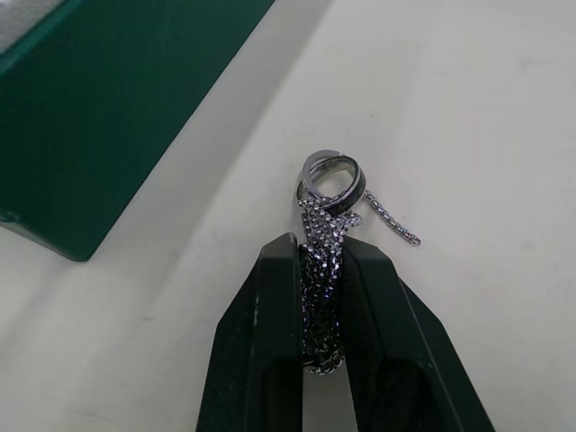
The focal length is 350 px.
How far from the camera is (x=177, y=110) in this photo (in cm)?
12.2

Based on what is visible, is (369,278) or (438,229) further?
(438,229)

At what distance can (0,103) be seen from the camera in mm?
66

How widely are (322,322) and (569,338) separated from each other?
68mm

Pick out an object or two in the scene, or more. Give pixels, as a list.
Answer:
- chain (325, 269)

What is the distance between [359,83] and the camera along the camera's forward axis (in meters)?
0.142

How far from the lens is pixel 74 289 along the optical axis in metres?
0.100

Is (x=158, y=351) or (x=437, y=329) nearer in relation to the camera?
(x=437, y=329)

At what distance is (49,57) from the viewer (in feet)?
0.233

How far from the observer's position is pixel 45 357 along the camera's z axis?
0.299 feet

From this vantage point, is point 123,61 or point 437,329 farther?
point 123,61

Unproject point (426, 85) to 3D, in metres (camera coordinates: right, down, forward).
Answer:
(0.056, -0.052, 0.141)

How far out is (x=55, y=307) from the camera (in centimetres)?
9.8

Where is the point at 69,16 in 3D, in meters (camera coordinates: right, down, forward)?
(-0.045, -0.041, 0.072)

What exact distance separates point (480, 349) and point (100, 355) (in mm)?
99

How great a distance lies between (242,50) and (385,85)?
0.063m

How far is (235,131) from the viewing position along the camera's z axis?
0.425ft
